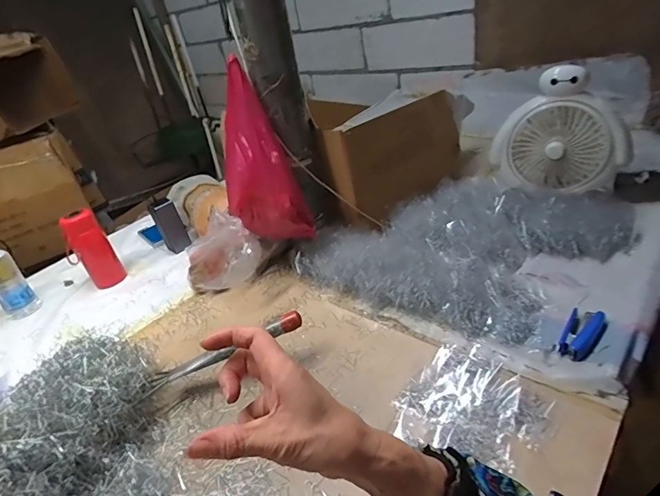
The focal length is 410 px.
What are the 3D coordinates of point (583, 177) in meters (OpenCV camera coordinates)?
(0.533, -0.148, 0.870)

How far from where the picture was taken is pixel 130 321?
2.647 ft

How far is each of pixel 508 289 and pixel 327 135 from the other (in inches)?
16.71

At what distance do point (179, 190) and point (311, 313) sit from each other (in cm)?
49.7

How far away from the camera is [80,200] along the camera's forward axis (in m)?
1.69

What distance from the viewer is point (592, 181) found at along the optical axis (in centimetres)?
87.1

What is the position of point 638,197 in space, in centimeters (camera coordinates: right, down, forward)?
(62.0, -10.2, 83.3)

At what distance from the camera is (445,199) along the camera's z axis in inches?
36.40

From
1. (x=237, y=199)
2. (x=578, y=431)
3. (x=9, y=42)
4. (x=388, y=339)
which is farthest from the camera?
(x=9, y=42)

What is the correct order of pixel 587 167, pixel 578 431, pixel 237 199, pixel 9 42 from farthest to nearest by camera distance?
pixel 9 42
pixel 587 167
pixel 237 199
pixel 578 431

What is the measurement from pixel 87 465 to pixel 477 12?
1723 mm

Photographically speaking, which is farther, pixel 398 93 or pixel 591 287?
pixel 398 93

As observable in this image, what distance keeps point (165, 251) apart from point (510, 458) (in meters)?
0.86

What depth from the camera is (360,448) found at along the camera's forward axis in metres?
0.28

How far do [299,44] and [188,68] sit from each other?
858mm

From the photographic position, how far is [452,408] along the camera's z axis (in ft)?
1.68

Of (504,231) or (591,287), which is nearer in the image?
(591,287)

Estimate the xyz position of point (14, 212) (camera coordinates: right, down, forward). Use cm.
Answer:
(-118.8, -13.4, 155.9)

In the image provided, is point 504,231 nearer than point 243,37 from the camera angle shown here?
No

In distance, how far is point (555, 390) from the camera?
1.719 ft

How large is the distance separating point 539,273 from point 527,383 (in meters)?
0.26

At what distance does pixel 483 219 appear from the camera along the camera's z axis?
82.7 centimetres

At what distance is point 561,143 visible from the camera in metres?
0.83
